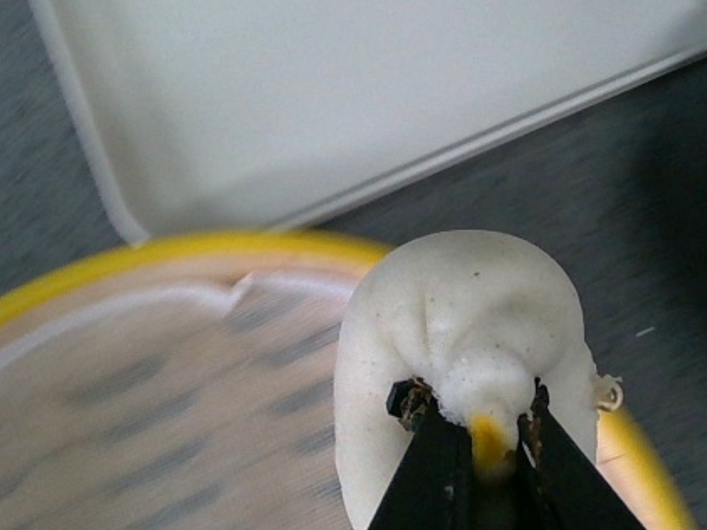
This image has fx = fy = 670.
Input: From this vantage point, how far off is the point at x=672, y=185, in millimetres? A rough figure will do. Use a full sentence.
Output: Along the camera's viewing axis, the point at x=672, y=185 is 247 mm out.
Input: For this image, determine the depth of the point at x=462, y=389. (Unit: millimetres) A rough figure will do. Use a full sentence.
Output: The point at x=462, y=389 has a depth from the camera of 85 mm.
Input: Measure how far the point at x=605, y=326 and the point at x=439, y=103 are from each other. (Unit: millimetres) A rough figure will do. Use a full sentence.
Output: The real-world distance between the point at x=605, y=326 and the point at x=439, y=103 is approximately 107 mm.
Input: The point at x=439, y=103 and the point at x=605, y=326: which one is nearer to the camera? Use a full sentence.
Output: Out of the point at x=439, y=103 and the point at x=605, y=326, closest to the camera is the point at x=605, y=326.
Input: Quick sanity check: the point at x=19, y=260 more than 600 mm out from the camera? Reply YES or NO.
Output: NO
Input: Which of the point at x=113, y=42 and the point at x=261, y=388 is at the front, depth-wise? Use a full sentence.
Output: Between the point at x=113, y=42 and the point at x=261, y=388, the lens is nearest to the point at x=261, y=388.
